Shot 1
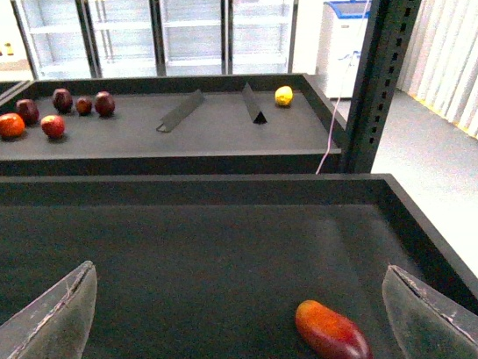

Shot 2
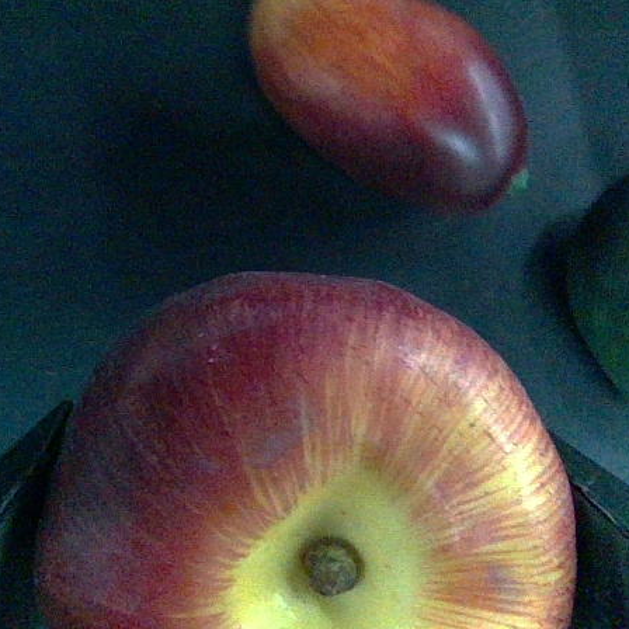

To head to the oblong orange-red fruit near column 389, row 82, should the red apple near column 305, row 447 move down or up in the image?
Up.

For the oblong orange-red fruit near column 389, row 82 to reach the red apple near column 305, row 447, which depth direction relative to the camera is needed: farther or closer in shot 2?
Closer.

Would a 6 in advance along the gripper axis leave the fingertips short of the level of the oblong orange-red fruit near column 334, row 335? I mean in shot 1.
Yep.

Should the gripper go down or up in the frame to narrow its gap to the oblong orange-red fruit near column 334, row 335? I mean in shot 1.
Down.

